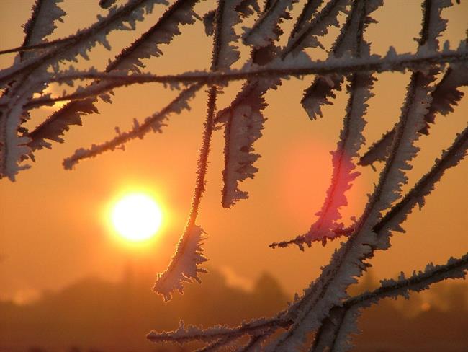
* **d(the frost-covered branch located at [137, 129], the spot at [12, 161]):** 7.3 centimeters.
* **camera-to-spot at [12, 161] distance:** 49.7 centimeters.
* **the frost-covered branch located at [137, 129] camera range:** 50.1 centimeters.
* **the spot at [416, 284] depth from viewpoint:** 52.4 centimeters.
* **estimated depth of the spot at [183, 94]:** 49.8 centimeters.
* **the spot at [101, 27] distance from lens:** 51.4 centimeters.
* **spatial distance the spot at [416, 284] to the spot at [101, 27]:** 24.2 centimeters.
